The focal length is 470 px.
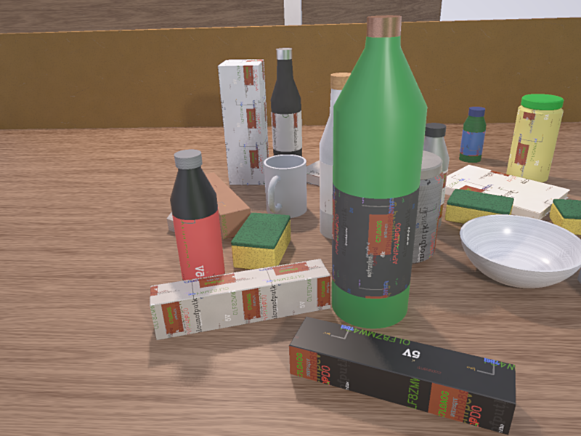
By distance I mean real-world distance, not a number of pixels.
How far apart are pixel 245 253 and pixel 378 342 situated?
0.24 m

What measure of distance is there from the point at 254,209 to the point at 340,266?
12.70 inches

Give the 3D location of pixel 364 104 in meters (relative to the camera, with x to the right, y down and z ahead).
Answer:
(0.065, -0.100, 0.416)

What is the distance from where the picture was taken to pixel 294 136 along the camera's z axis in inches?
36.74

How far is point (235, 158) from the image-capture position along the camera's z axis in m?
0.87

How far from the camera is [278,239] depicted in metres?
0.62

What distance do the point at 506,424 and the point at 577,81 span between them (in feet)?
3.53

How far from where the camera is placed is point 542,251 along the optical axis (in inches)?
24.34

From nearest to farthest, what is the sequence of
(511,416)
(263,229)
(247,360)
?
(511,416)
(247,360)
(263,229)

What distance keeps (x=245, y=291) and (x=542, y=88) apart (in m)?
1.04

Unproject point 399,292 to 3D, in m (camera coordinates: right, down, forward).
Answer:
(0.117, 0.079, 0.502)

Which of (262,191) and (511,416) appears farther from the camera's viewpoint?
(262,191)

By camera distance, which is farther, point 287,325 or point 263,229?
point 263,229

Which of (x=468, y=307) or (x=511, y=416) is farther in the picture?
(x=468, y=307)

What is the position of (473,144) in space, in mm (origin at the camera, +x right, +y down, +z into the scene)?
(368, -149, 949)

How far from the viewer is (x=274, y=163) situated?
78.4cm

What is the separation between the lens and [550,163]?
840 mm

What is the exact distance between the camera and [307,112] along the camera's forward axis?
1.25m

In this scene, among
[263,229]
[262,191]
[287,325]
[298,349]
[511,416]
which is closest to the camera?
[511,416]

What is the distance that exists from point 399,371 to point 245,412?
140 millimetres

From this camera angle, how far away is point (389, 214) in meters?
0.45

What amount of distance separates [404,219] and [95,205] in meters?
0.59

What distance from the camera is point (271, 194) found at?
71.1 cm
